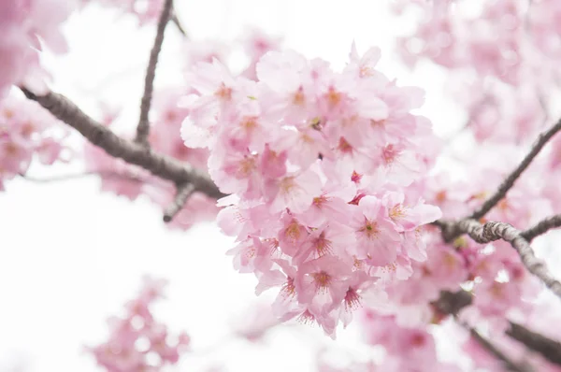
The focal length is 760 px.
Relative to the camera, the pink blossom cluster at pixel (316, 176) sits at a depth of 0.358 meters.
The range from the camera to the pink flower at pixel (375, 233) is 0.374 meters.
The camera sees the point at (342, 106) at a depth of 0.350 meters.
